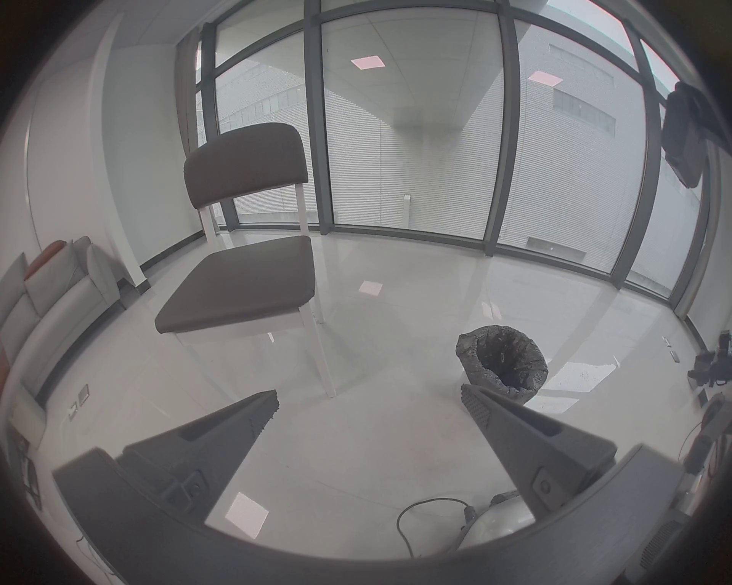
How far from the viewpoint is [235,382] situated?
642 millimetres

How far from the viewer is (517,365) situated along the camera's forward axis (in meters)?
0.478

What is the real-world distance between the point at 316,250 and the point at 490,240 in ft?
4.528

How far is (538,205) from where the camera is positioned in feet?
3.652

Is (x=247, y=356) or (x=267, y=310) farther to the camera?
(x=247, y=356)

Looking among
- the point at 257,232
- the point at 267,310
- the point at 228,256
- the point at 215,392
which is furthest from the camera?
the point at 257,232

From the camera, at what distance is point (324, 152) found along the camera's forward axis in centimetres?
144.4

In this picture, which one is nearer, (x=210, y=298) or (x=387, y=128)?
(x=210, y=298)

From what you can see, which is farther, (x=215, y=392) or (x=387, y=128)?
(x=387, y=128)

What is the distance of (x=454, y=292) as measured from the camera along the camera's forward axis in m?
1.053

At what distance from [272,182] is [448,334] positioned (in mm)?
878

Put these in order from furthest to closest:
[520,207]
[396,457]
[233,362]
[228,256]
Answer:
[520,207], [233,362], [228,256], [396,457]

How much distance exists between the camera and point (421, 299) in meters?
1.014

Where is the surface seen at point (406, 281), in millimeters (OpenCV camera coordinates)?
(235, -77, 1142)

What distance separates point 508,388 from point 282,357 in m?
0.771

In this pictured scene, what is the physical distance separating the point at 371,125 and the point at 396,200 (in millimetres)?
655

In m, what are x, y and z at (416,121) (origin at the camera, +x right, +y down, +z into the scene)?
(0.372, -1.287, 1.141)

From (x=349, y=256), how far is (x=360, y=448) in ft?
3.881

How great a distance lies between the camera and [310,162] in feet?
5.098

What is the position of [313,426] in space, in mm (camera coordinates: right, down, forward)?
(-164, 413, 535)

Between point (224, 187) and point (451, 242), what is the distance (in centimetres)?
157.0

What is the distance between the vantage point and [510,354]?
50.9 cm

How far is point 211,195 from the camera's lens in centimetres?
46.1
